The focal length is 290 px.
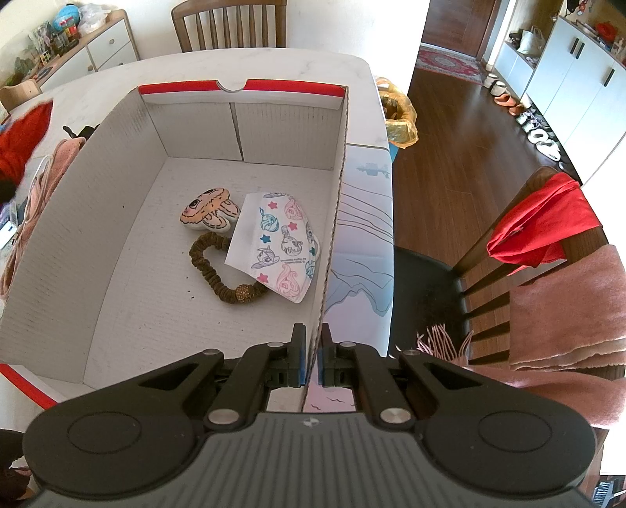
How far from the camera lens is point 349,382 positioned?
3.88 inches

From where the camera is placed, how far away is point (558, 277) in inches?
12.02

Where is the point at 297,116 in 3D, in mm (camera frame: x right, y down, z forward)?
(-11, -133, 244)

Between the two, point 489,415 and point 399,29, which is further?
point 399,29

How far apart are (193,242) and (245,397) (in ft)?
0.75

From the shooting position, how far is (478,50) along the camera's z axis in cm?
199.2

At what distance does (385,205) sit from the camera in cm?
28.6

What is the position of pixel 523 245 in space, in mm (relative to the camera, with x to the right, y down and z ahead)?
(333, -25, 369)

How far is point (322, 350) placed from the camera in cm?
10.4

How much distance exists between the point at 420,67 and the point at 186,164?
2.37 m

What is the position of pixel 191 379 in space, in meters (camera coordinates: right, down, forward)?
(-0.032, 0.032, 0.070)

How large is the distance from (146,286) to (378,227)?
0.23 meters

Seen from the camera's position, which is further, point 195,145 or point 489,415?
point 195,145

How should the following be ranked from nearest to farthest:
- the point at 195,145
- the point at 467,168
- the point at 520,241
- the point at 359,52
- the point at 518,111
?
1. the point at 195,145
2. the point at 520,241
3. the point at 359,52
4. the point at 467,168
5. the point at 518,111

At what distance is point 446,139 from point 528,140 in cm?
83.1

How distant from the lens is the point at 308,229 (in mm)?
267

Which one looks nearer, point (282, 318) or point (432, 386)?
point (432, 386)

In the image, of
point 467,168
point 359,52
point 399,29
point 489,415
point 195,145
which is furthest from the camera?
point 467,168

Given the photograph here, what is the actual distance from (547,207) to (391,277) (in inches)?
12.07

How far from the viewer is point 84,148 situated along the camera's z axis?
0.18m

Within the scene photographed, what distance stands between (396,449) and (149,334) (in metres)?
0.24

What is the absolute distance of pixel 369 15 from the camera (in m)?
0.84

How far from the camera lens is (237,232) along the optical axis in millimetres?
239
